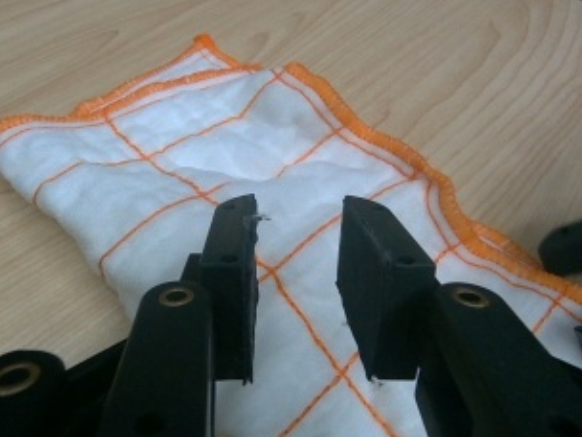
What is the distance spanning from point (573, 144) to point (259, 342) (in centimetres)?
21.0

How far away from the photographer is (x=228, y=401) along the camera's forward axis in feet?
0.39

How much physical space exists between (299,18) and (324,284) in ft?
0.65

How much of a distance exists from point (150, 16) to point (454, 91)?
19.4cm

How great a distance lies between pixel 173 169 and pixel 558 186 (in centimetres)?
19.1

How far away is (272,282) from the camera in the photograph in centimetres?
15.5

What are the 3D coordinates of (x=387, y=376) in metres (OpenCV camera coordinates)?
(0.019, 0.031, 0.084)

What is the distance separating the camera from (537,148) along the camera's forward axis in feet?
0.77

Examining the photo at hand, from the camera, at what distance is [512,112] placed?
248 mm

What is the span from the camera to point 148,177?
0.543 feet

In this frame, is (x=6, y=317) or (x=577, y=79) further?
(x=577, y=79)

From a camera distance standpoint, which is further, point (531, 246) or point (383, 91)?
point (383, 91)

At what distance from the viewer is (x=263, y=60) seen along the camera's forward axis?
0.811 feet

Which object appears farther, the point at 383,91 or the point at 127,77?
the point at 383,91

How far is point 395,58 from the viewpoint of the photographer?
26.4cm

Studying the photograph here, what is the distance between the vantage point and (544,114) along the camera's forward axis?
251 mm

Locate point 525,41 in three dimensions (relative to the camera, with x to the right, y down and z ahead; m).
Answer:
(0.159, -0.120, 0.293)

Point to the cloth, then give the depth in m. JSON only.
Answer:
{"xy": [238, 169], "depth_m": 0.192}
